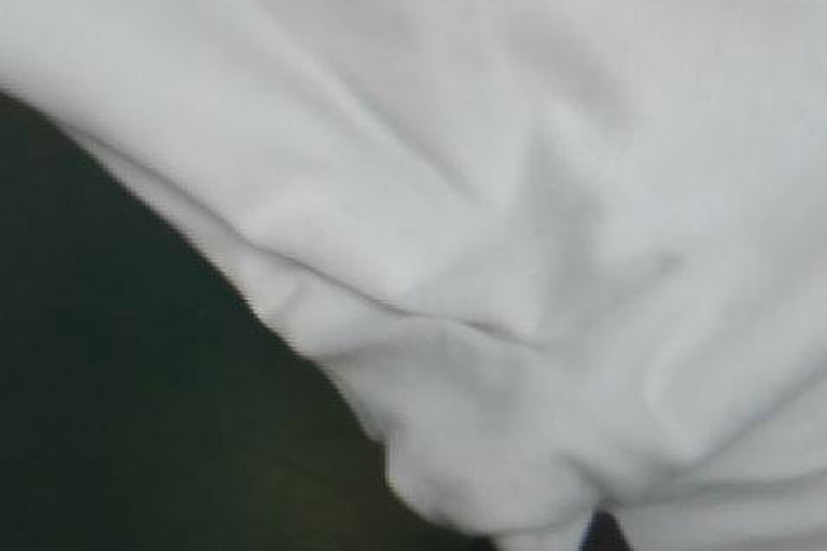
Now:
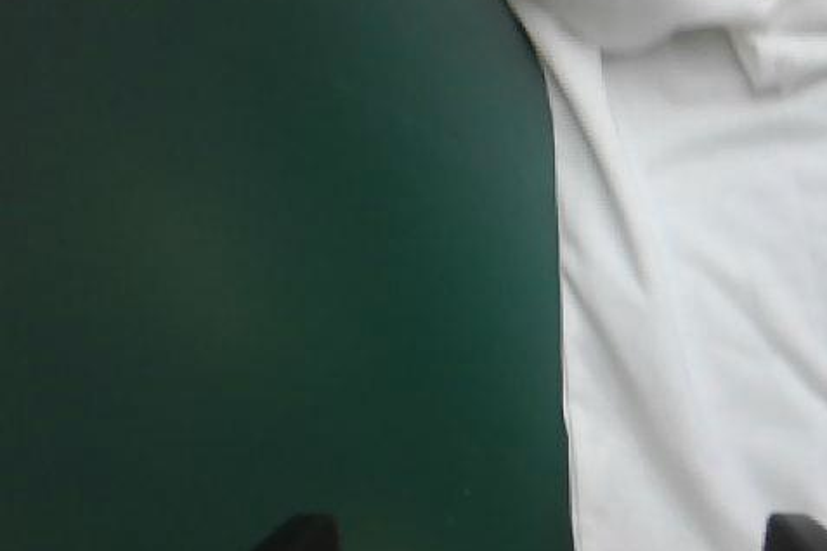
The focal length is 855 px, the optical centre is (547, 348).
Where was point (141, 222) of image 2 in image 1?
out of view
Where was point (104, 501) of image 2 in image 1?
out of view
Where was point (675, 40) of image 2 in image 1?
out of view
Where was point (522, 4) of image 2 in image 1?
out of view
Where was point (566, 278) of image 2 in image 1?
out of view
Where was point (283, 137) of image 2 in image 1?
out of view
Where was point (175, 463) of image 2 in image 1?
out of view
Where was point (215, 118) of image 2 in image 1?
out of view
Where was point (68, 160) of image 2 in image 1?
out of view
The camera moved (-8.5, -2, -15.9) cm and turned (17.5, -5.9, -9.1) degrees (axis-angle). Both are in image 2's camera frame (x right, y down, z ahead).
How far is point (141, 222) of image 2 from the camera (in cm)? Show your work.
In image 1: out of view, so can't triangulate
Estimated depth ~ 40.3 cm
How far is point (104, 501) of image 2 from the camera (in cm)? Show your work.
In image 1: out of view, so can't triangulate
Estimated depth ~ 38.0 cm
